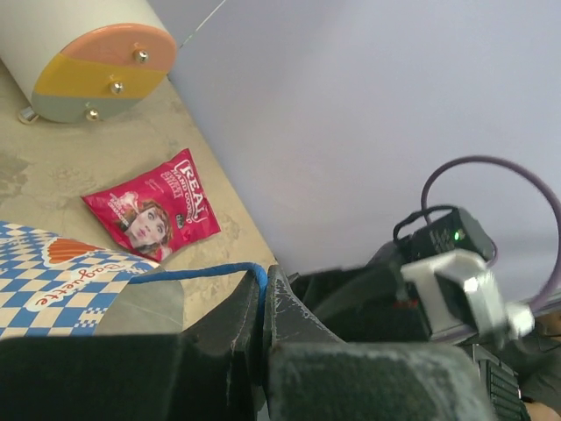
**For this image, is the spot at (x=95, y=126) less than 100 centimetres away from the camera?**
Yes.

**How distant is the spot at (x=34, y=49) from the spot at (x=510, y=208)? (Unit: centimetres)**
Estimated: 90.6 centimetres.

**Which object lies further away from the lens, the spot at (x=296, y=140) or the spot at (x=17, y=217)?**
The spot at (x=296, y=140) is further away.

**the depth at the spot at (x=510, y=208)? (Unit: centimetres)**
Maybe 74.1 centimetres.

